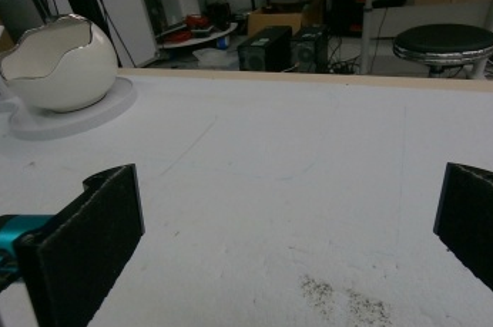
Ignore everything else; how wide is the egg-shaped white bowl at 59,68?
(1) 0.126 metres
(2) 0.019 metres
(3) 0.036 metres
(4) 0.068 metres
(1) 0.126 metres

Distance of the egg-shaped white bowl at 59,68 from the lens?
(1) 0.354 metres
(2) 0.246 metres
(1) 0.354 metres

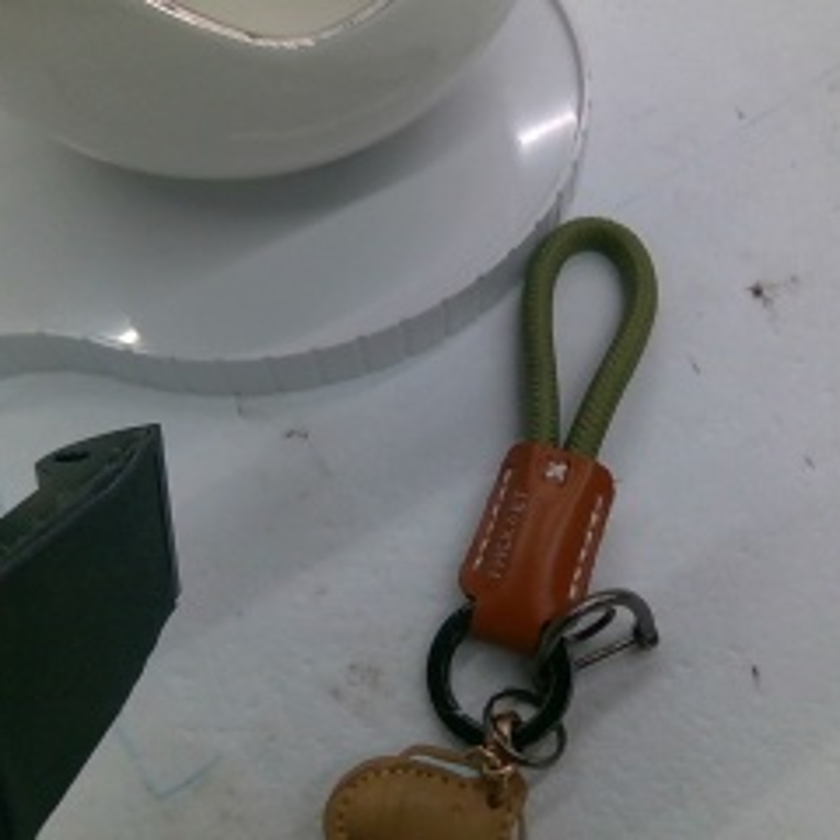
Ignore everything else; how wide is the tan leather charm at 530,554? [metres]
0.022 metres.

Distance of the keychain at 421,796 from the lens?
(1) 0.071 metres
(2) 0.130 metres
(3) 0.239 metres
(2) 0.130 metres

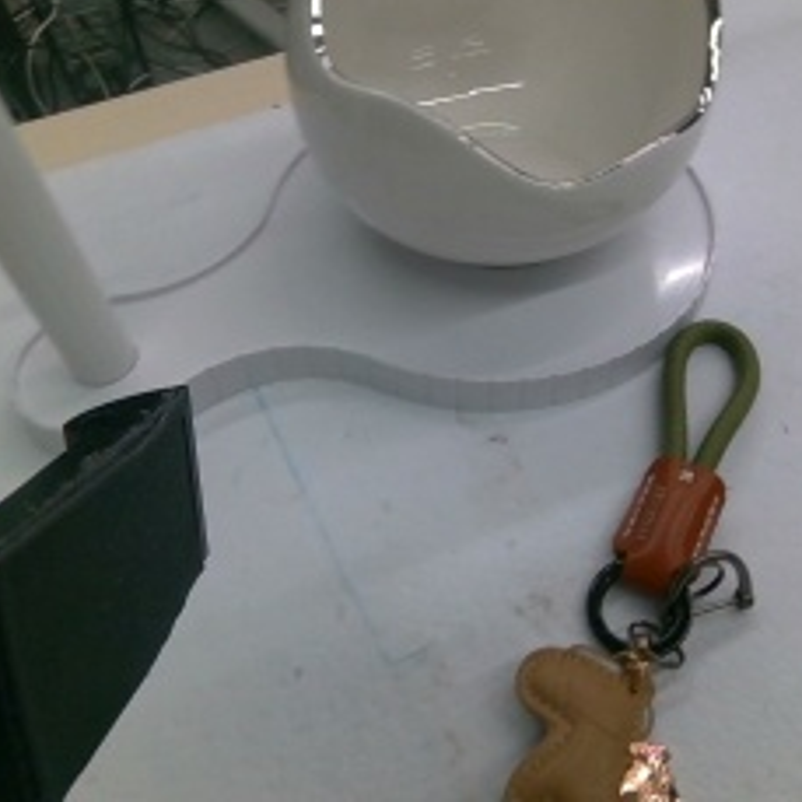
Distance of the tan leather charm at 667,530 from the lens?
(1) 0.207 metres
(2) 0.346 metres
(1) 0.207 metres

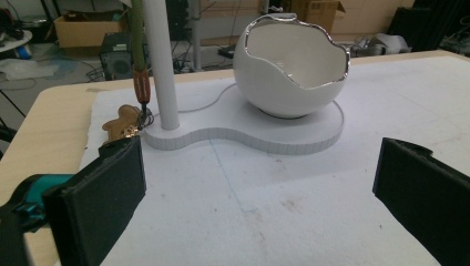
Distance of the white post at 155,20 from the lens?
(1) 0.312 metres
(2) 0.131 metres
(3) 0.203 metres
(3) 0.203 metres

